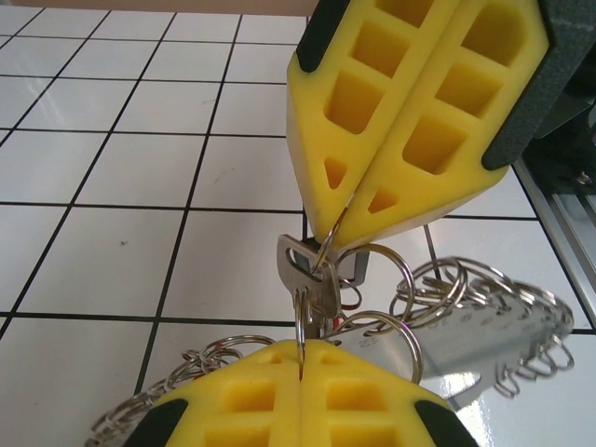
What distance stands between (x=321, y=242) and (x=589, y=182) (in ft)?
1.188

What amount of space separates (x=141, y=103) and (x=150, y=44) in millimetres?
142

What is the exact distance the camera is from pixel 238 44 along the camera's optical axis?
49.6 cm

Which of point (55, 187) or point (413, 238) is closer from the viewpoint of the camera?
point (413, 238)

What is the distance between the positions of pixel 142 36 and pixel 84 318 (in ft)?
1.376

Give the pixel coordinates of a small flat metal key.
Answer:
(314, 279)

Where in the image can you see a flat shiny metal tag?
(466,335)

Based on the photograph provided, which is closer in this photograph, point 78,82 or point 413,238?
point 413,238

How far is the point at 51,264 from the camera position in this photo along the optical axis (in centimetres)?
27.6

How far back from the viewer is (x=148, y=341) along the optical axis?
0.791 feet

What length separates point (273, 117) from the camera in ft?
1.294

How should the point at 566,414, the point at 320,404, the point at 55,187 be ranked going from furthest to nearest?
the point at 55,187 > the point at 566,414 > the point at 320,404

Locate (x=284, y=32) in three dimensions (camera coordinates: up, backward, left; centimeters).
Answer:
(27.6, -52.3, 1.7)

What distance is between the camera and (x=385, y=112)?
2.96 inches

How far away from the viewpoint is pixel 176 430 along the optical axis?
0.187 feet

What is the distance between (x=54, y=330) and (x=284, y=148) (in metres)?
0.242

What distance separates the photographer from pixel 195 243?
29.1cm

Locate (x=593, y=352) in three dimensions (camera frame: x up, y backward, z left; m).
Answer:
(-0.084, -0.242, -0.197)

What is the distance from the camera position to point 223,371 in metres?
0.076
